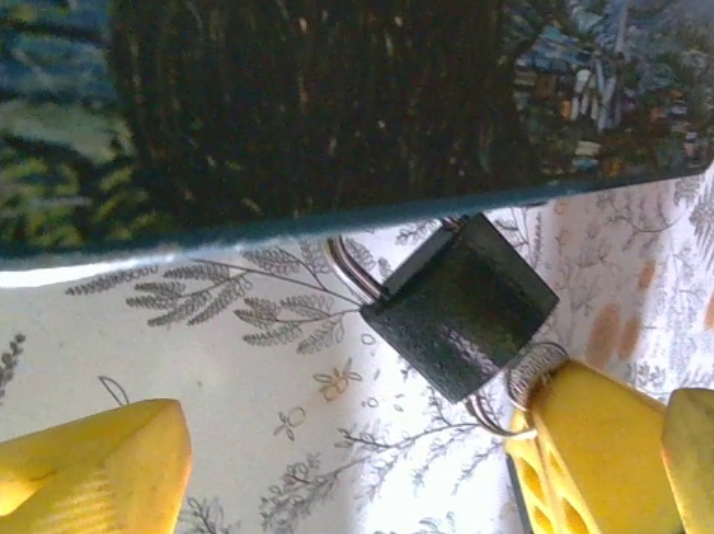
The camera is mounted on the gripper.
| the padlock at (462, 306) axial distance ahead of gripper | 2.0 cm |
